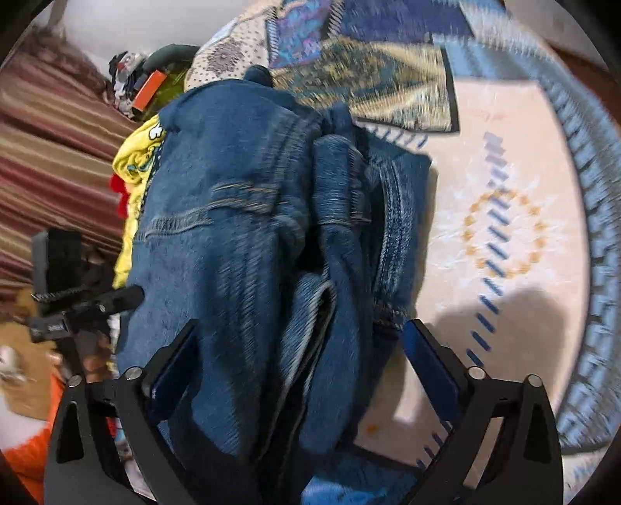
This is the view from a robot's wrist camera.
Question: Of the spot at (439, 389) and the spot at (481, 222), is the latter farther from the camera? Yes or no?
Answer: Yes

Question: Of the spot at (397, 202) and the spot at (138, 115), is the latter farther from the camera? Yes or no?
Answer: Yes

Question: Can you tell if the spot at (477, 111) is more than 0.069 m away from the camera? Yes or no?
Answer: Yes

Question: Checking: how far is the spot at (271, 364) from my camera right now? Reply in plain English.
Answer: I'd estimate 0.095 m.

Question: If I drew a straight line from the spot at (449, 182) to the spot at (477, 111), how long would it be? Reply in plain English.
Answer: About 0.062 m apart.

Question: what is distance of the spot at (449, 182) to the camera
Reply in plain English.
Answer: It's roughly 0.108 m from the lens.

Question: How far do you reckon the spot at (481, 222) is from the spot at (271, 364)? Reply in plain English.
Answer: About 0.119 m apart.

